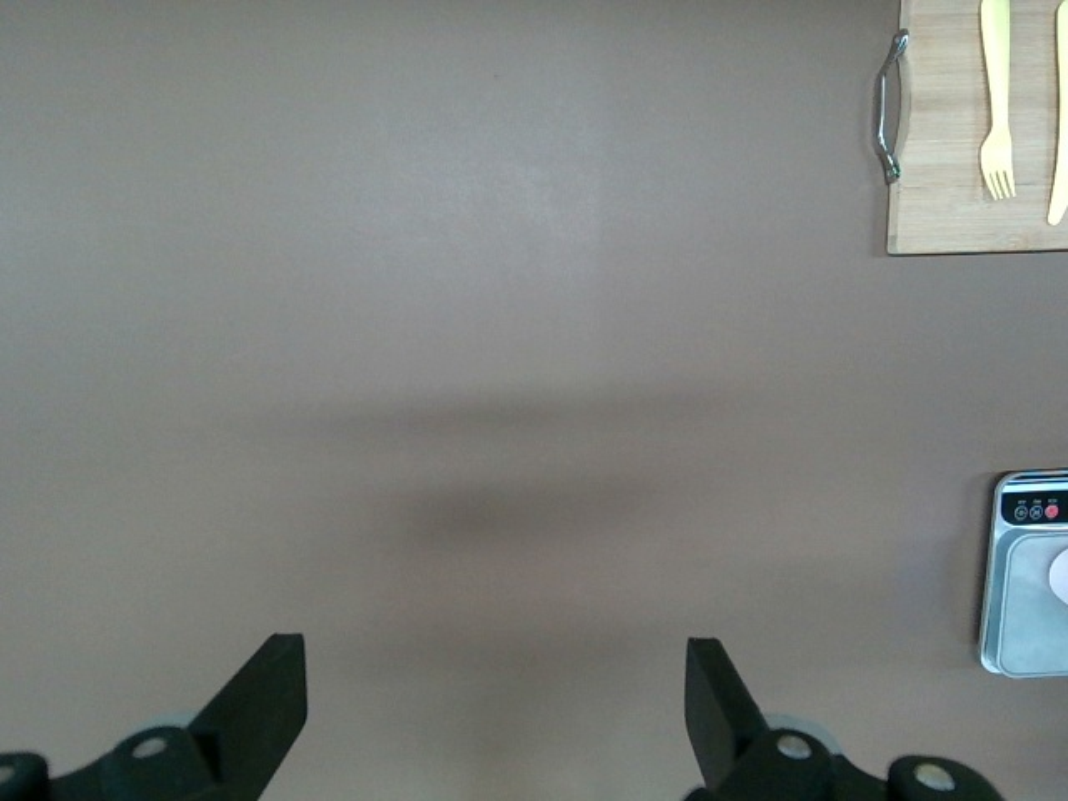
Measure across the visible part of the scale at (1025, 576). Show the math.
Physical size ≈ 20.0 cm
Edge pixels: (1022, 471), (1022, 678)
Apparent size = 678 − 471 = 207 px
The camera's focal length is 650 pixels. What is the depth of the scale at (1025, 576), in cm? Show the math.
Distance from the camera = focal length × physical size ÷ apparent size = 650 × 20.0 ÷ 207 = 62.8 cm
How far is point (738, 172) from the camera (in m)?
0.54
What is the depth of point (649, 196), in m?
0.55
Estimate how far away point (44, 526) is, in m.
0.58
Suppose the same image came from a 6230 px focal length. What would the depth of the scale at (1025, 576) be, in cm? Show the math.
Distance from the camera = focal length × physical size ÷ apparent size = 6230 × 20.0 ÷ 207 = 601.9 cm
